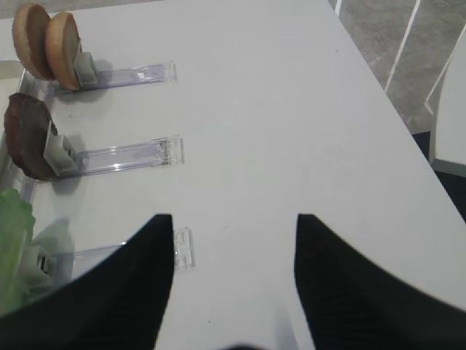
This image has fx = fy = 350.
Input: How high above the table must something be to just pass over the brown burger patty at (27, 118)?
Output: 9.4 cm
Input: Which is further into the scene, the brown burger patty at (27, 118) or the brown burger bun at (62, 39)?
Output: The brown burger bun
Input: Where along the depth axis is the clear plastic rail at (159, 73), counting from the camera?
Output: 50.9 cm
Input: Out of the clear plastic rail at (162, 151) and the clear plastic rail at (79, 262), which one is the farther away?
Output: The clear plastic rail at (162, 151)
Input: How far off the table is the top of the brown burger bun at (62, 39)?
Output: 9.2 cm
